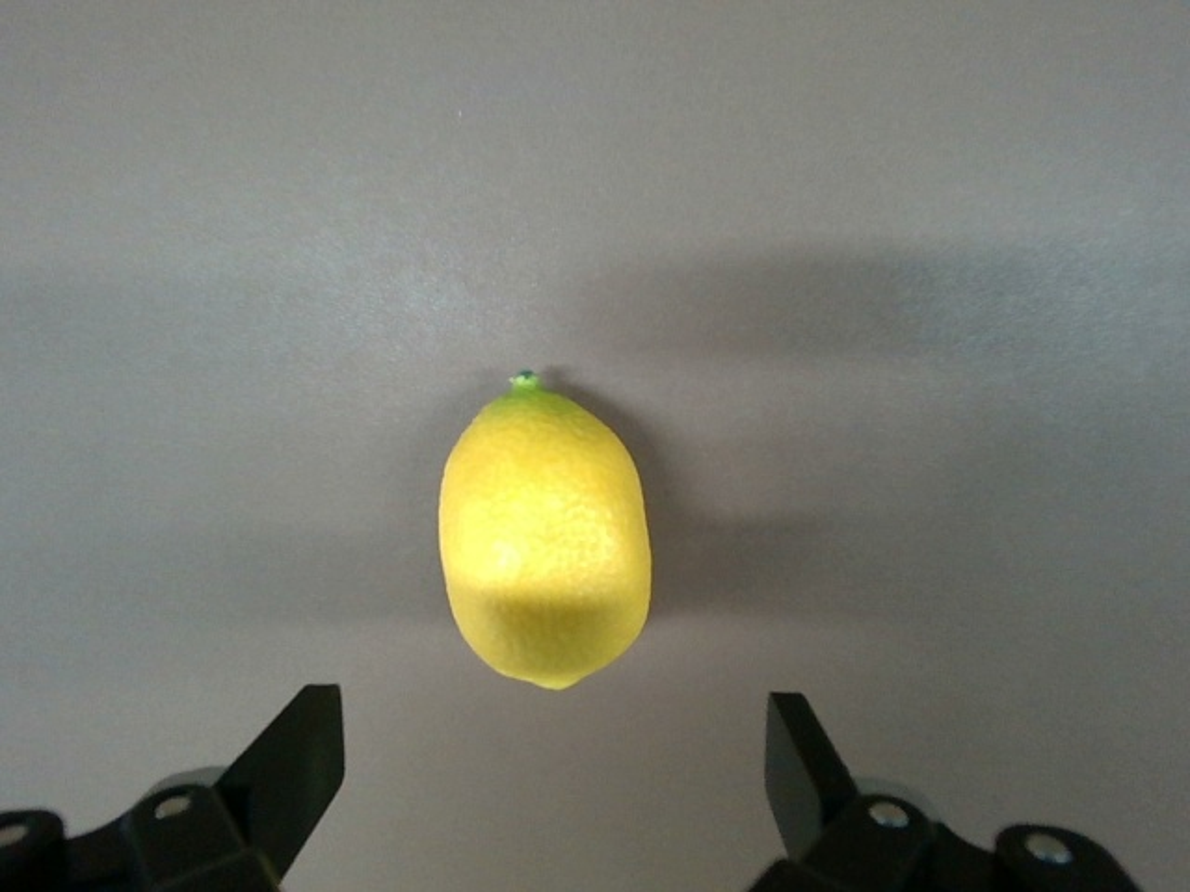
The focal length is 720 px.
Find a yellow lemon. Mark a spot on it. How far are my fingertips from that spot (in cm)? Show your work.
Where the fingertips would meet: at (555, 726), depth ≈ 16.4 cm
Yellow lemon: at (543, 534), depth ≈ 18.3 cm
Forward = object depth - fingertip depth = 18.3 - 16.4 = 1.9 cm
Right of the fingertips ≈ -0.4 cm
Down from the fingertips ≈ -4.2 cm
Distance = sqrt(forward^2 + right^2 + down^2) = sqrt(1.9^2 + (-0.4)^2 + (-4.2)^2) = 4.6 cm
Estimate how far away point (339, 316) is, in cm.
22.8
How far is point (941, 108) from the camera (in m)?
0.21
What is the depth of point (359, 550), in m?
0.24
